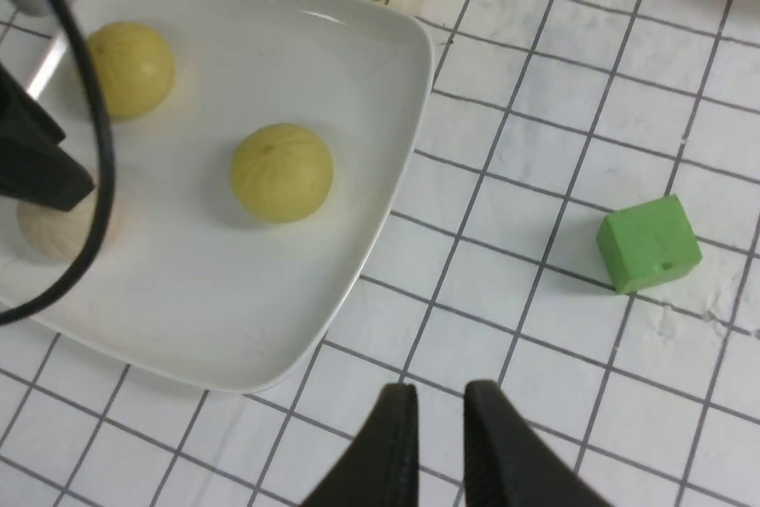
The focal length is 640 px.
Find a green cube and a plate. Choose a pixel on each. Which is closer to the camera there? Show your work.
Green cube: pixel (646, 236), depth ≈ 30.3 cm
Plate: pixel (205, 300), depth ≈ 35.7 cm
Compare the depths: 30.3 < 35.7
Closer: green cube
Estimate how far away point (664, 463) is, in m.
0.308
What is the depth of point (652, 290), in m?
0.331
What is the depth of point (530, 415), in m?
0.322
